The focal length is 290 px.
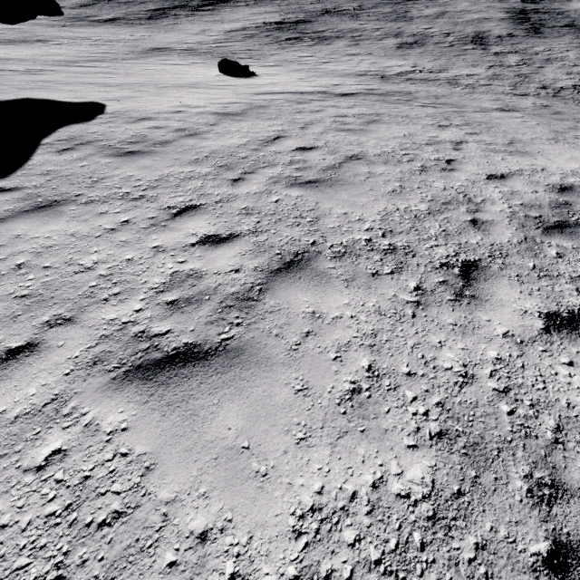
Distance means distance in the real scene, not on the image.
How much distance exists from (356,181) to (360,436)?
15.4ft

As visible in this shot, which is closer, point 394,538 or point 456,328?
point 394,538

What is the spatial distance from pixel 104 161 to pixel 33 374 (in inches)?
204

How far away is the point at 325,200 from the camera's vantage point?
4.89m

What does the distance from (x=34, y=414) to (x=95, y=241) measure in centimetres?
243

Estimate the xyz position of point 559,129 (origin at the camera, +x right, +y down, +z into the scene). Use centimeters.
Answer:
(992, -592, 1067)

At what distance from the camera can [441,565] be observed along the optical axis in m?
1.61

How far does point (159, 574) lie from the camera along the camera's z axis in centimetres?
153

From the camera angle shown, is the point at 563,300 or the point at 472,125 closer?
the point at 563,300

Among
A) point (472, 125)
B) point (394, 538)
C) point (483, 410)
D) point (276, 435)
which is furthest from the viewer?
point (472, 125)

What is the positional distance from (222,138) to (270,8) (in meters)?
52.7

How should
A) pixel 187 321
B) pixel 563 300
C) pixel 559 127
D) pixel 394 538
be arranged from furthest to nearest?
1. pixel 559 127
2. pixel 563 300
3. pixel 187 321
4. pixel 394 538

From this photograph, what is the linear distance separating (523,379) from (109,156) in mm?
7808

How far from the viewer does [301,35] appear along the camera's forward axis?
32.8m

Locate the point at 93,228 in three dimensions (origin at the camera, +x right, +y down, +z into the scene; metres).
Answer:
(-2.76, -0.86, 4.09)

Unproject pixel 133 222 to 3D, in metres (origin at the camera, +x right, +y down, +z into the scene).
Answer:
(-2.29, -0.99, 4.25)

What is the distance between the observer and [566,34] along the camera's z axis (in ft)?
102

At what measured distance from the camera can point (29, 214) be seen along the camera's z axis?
436 cm

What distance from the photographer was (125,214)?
4426 millimetres

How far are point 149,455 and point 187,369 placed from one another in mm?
667

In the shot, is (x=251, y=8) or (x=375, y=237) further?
(x=251, y=8)

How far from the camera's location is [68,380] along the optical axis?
2334 millimetres

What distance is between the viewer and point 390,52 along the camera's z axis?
27.3 meters
